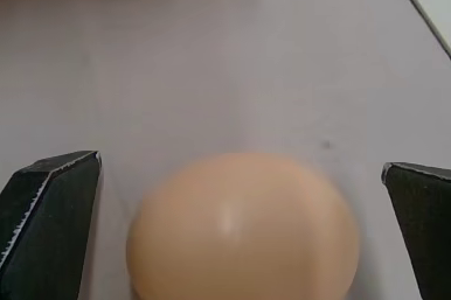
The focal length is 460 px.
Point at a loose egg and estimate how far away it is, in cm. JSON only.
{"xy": [243, 246], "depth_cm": 8.2}
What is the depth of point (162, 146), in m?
0.113
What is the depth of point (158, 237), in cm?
8.5
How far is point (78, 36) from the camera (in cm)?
11.5
